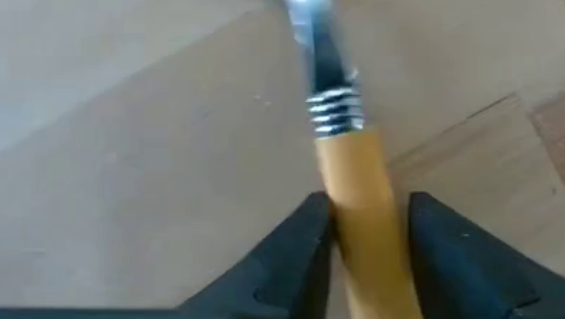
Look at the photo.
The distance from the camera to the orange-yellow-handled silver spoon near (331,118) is ninety-two millimetres.
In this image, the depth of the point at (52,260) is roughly one hundred ten millimetres.
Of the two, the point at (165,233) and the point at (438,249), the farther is the point at (165,233).
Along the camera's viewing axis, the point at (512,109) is ninety-five millimetres out.
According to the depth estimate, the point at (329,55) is ninety-two millimetres from the camera.
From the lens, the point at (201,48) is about one hundred millimetres away.
